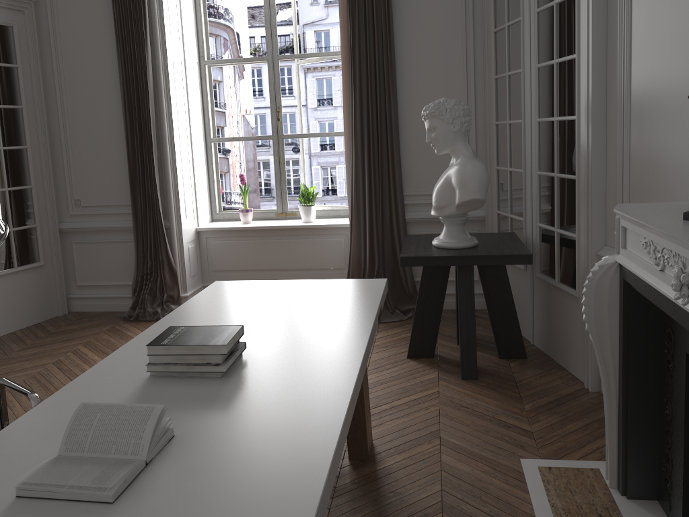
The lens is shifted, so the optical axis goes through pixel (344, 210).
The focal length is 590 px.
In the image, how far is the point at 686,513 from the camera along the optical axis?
2.08m

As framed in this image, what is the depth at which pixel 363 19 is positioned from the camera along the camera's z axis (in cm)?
464

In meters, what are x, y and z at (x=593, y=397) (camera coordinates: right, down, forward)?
(1.34, 1.01, 3.22)

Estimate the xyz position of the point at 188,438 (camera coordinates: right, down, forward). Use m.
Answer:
(-0.39, 0.56, 1.47)

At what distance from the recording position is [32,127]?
5051 mm

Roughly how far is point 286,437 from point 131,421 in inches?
14.6

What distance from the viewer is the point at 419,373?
3653 millimetres

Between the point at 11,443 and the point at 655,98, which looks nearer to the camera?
the point at 11,443

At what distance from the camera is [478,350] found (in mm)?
3985

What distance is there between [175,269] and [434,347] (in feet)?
8.01

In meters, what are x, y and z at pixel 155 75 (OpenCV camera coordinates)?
(-1.60, -1.14, 5.04)

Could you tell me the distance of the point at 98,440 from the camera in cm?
139

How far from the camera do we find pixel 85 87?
516 cm

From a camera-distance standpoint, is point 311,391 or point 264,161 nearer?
point 311,391

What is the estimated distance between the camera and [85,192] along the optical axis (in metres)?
5.29

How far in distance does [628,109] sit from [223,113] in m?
6.44

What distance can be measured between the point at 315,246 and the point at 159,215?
1.38 m

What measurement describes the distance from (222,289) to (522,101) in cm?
232

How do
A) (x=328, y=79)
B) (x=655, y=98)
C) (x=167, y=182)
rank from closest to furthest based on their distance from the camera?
(x=655, y=98) < (x=167, y=182) < (x=328, y=79)

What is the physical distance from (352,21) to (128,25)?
1886 mm

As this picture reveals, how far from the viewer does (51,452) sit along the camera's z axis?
1.44 metres

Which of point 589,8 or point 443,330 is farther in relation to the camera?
point 443,330

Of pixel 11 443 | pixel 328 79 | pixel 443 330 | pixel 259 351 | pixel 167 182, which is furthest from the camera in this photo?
pixel 328 79
